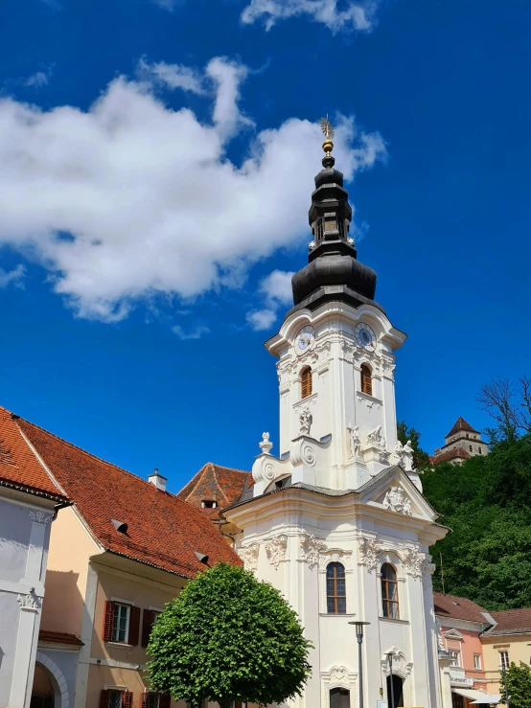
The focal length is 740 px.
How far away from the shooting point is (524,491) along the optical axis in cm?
6250

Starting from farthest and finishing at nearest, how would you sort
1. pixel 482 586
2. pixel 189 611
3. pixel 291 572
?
1. pixel 482 586
2. pixel 291 572
3. pixel 189 611

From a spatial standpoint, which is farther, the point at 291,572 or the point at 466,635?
the point at 466,635

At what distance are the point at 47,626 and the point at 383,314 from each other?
22271 millimetres

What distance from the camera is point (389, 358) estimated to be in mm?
37750

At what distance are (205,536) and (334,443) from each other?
714 cm

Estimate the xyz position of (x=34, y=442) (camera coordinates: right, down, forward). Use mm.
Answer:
(-8017, 3067, 25703)

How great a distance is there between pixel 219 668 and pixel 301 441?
1349 centimetres

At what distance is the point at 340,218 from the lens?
4081 cm

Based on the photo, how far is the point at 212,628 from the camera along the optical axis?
68.7ft

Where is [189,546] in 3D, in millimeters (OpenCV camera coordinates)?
(-3024, 7645, 29328)

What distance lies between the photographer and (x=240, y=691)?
67.5ft

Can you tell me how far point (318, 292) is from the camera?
3697 centimetres

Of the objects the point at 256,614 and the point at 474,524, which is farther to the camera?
the point at 474,524

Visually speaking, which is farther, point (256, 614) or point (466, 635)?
point (466, 635)

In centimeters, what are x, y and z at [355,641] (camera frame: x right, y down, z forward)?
(348, 1118, 2873)

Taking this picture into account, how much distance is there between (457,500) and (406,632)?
4105cm

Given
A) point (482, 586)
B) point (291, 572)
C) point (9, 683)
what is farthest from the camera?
point (482, 586)

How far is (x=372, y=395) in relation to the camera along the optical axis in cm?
3644

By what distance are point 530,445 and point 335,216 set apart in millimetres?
34381

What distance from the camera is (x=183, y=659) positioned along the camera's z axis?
20406mm

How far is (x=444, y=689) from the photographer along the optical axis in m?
33.3

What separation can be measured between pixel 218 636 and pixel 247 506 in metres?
11.6
